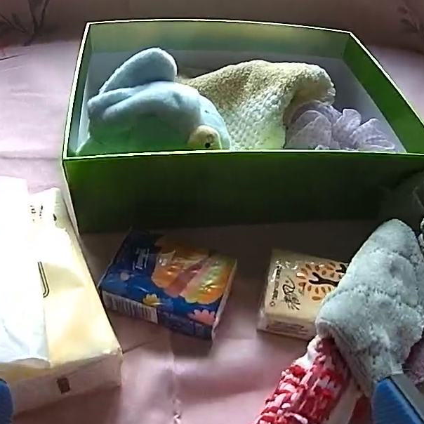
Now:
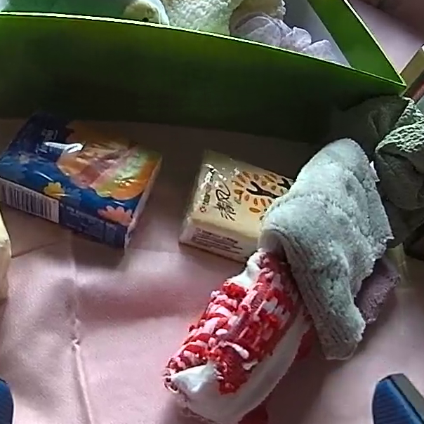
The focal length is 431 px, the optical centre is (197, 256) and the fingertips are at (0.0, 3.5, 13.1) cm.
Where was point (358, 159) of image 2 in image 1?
[404, 237]
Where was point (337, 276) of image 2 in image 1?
[378, 353]
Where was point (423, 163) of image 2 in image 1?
out of view
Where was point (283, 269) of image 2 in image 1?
[334, 352]
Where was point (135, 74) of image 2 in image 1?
[207, 190]
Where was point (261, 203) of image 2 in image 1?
[322, 292]
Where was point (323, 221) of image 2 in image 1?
[364, 310]
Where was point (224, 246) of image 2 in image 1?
[294, 330]
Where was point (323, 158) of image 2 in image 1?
[370, 246]
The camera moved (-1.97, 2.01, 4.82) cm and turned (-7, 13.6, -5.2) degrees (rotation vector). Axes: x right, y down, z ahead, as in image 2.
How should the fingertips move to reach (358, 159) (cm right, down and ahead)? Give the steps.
In image 1: (404, 237)
Lens distortion: too large to triangulate
Depth by eye ≈ 23.1 cm
Right of the camera ≈ 9.2 cm
Down from the camera ≈ -5.6 cm
Offset = (right, down, depth) − fingertips = (9.2, -5.6, 23.1) − (0.0, 3.5, 13.1) = (9.2, -9.1, 10.0) cm
Is that point where the fingertips would close? no
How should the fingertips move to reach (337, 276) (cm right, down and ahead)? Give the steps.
In image 1: (378, 353)
Lens distortion: too large to triangulate
Depth by eye ≈ 16.8 cm
Right of the camera ≈ 5.7 cm
Down from the camera ≈ 0.8 cm
Offset = (right, down, depth) − fingertips = (5.7, 0.8, 16.8) − (0.0, 3.5, 13.1) = (5.7, -2.7, 3.7) cm
Is that point where the fingertips would close? no
